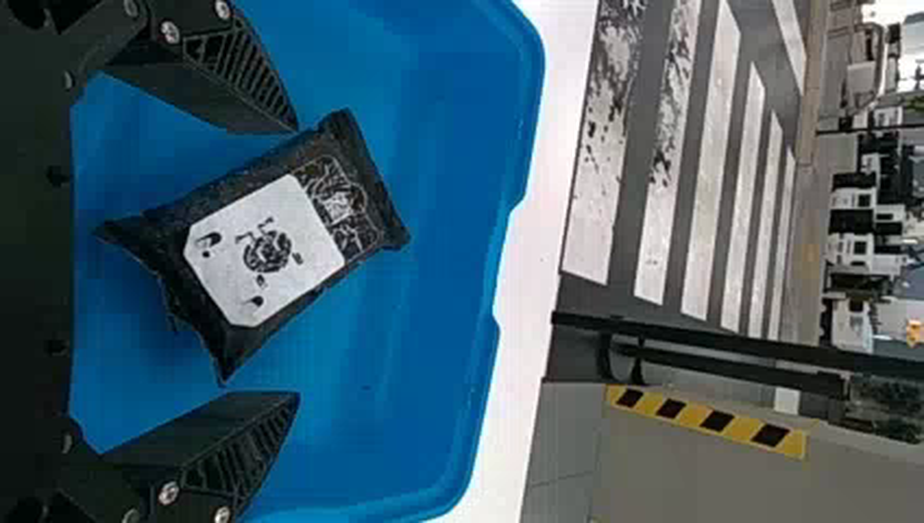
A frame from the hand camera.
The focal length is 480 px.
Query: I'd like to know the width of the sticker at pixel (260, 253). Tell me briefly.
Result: 6.6 cm wide.
